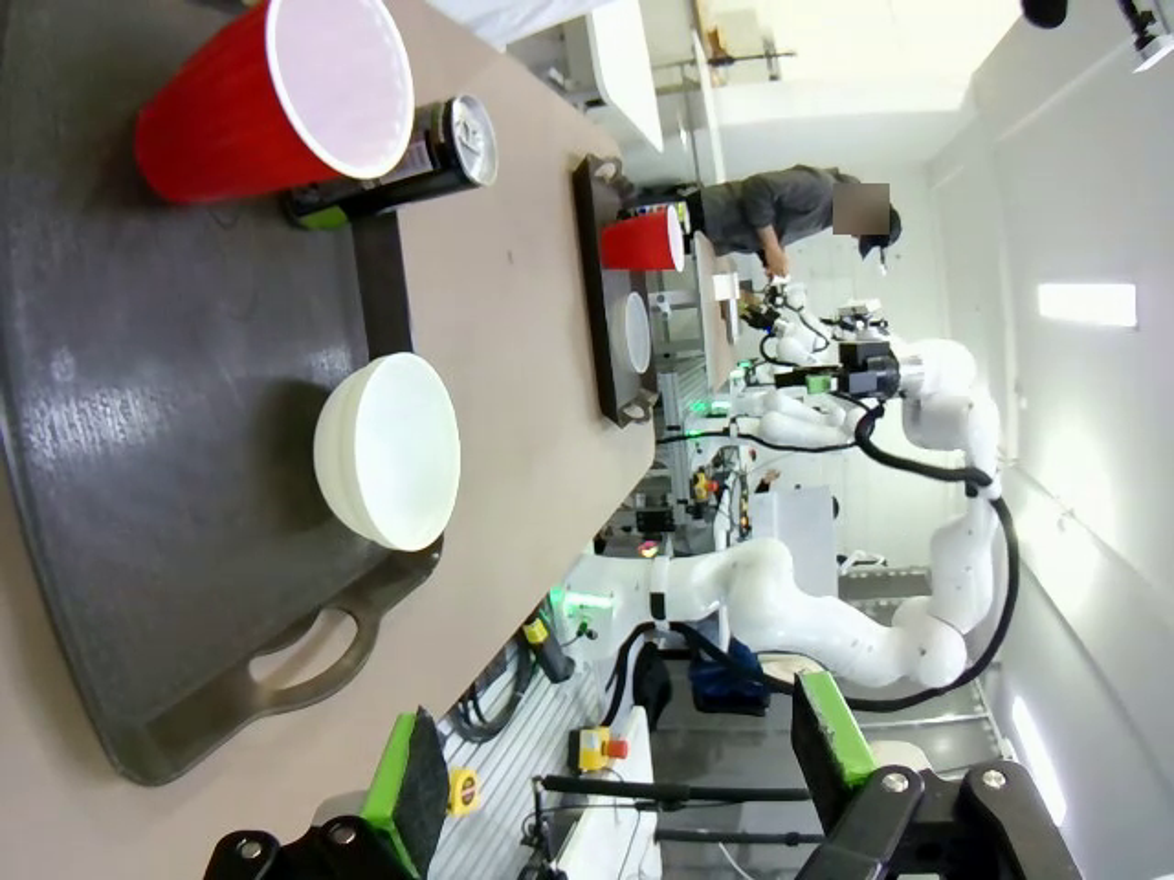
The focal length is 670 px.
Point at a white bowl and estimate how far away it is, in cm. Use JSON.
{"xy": [389, 453], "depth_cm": 37.0}
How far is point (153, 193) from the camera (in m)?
0.255
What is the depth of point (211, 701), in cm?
27.7
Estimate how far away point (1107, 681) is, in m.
2.399
